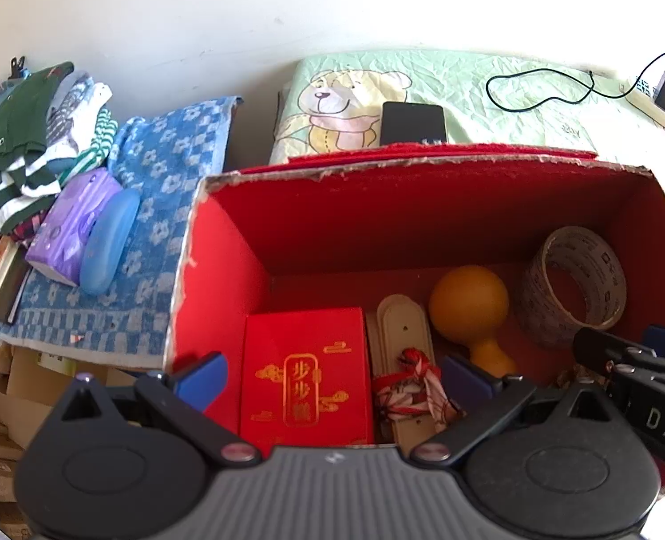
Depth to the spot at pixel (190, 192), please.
about 365 mm
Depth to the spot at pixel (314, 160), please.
about 165 mm
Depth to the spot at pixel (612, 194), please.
about 160 mm
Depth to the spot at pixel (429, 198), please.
about 182 mm
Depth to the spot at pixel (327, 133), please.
about 356 mm
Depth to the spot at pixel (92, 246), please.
about 318 mm
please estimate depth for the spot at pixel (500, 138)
about 324 mm
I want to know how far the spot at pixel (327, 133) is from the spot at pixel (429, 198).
about 218 mm
